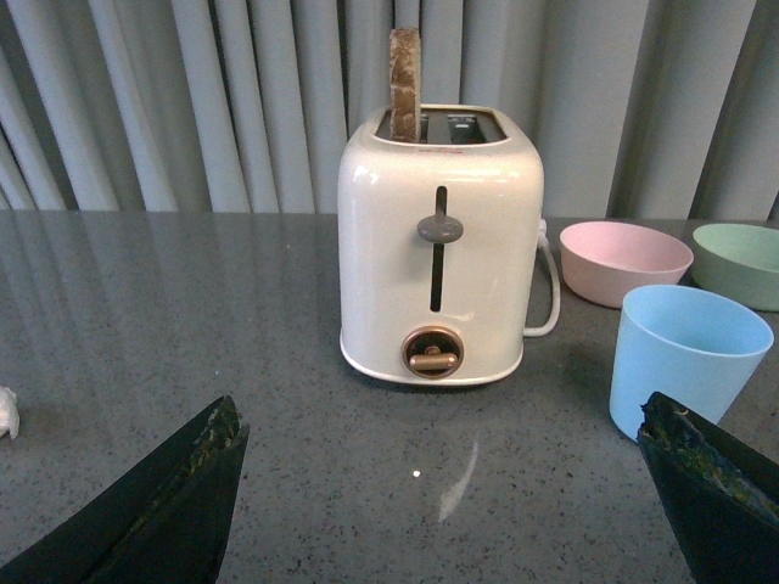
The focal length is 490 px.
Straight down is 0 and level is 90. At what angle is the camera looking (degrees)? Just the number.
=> 62
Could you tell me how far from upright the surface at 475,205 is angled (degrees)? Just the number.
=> 7
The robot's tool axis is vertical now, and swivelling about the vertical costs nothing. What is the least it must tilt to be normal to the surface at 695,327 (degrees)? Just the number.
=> 79
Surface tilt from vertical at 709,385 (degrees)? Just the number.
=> 5
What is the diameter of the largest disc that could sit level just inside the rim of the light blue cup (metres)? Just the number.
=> 0.073
